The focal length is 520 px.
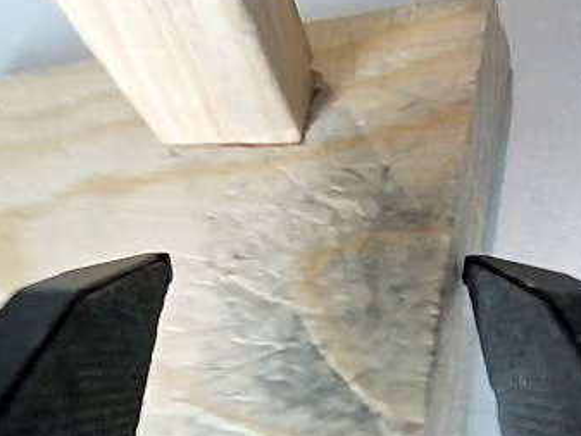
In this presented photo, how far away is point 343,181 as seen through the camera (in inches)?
4.57

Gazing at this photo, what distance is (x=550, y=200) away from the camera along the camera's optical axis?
12.9 centimetres

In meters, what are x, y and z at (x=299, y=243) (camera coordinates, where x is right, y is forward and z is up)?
(0.002, 0.114, -0.006)

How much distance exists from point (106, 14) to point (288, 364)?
0.09 m

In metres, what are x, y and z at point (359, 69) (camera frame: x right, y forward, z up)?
(0.017, 0.128, 0.036)

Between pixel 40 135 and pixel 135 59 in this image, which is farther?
pixel 40 135

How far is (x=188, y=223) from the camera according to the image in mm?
132

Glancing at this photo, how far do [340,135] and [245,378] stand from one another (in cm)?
5.8

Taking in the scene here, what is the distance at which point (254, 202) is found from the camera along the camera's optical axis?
12.5cm

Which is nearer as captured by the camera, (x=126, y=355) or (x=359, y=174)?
(x=126, y=355)

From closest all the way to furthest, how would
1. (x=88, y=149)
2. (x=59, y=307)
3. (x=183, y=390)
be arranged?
(x=59, y=307)
(x=183, y=390)
(x=88, y=149)

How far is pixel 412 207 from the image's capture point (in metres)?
0.10

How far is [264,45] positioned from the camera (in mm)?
114

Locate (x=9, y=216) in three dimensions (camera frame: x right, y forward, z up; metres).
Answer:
(-0.089, 0.171, 0.000)

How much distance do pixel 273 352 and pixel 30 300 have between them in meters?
0.05

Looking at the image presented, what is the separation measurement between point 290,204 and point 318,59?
42 millimetres

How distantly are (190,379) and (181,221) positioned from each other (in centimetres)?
4.0

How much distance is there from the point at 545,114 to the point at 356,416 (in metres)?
0.10

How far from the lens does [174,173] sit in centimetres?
14.2

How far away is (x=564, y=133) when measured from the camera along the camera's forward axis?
0.14m

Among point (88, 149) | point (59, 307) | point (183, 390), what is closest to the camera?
point (59, 307)

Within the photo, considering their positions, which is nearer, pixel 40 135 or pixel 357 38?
pixel 357 38

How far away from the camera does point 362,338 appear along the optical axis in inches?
3.89
